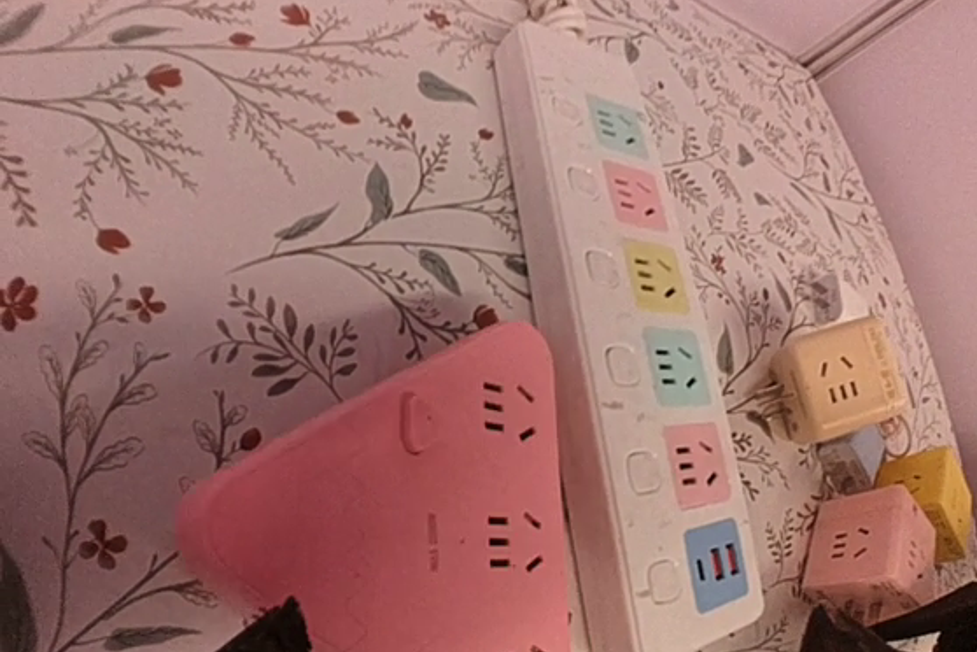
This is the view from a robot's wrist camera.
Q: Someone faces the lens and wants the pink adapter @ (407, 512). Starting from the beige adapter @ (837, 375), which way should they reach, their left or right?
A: right
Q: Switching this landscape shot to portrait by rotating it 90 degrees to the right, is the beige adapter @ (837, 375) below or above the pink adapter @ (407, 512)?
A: below
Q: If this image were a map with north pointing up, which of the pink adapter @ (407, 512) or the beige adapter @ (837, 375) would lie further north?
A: the beige adapter
